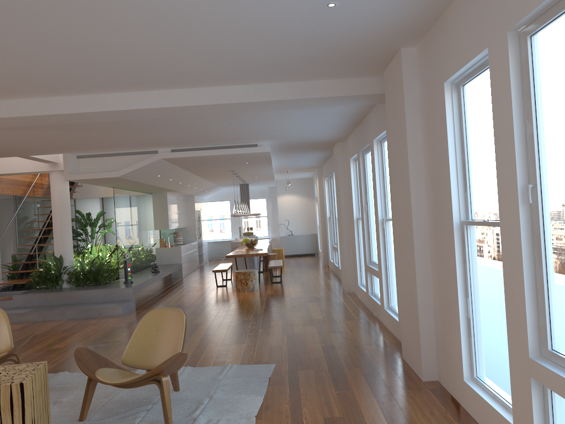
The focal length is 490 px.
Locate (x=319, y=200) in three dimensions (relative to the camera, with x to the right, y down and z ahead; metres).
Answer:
(1.03, -0.32, 13.68)

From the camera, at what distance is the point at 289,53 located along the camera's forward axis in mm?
4054

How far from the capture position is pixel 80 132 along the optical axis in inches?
250

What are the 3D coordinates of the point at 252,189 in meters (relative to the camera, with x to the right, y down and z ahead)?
(-1.11, -0.84, 18.01)

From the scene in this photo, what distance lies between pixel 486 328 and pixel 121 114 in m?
3.99

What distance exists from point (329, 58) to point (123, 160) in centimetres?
503

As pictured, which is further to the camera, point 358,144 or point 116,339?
point 358,144

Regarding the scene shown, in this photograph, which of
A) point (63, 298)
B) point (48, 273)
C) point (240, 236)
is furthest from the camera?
point (240, 236)

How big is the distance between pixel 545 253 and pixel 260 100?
10.6ft

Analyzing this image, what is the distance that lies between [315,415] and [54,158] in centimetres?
742

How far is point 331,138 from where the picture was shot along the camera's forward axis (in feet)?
27.1

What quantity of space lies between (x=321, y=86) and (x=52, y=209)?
6.50 m

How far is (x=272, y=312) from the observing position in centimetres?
745

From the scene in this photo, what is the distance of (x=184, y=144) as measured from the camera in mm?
7893

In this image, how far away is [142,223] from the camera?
1189 centimetres

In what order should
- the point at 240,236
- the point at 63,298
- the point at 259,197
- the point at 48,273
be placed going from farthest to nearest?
the point at 259,197
the point at 240,236
the point at 48,273
the point at 63,298

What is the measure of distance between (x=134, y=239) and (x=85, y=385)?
6870mm

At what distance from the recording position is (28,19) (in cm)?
308

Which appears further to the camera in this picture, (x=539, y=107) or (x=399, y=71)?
(x=399, y=71)

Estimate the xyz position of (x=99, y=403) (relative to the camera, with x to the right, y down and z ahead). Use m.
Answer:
(-1.51, 1.58, 4.04)

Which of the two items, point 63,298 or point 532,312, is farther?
point 63,298

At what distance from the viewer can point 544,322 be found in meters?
2.45

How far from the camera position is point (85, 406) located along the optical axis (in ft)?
12.1
